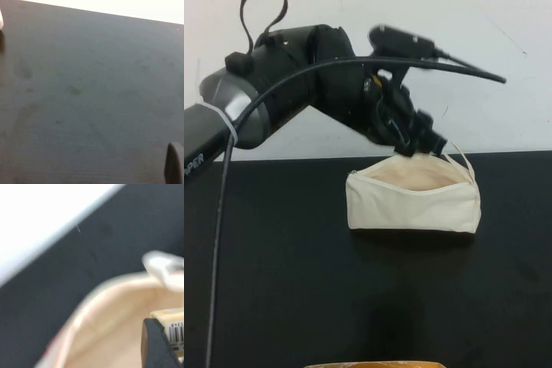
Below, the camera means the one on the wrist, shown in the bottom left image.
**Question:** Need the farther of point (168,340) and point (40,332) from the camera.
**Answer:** Point (40,332)

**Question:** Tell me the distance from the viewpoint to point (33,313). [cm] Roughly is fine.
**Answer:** About 33cm

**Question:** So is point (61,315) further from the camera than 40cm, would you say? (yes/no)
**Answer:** No

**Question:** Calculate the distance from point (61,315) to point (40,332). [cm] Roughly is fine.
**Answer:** About 4cm

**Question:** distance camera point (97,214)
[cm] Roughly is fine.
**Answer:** About 40cm

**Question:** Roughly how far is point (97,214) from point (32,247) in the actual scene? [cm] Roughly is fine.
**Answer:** About 13cm

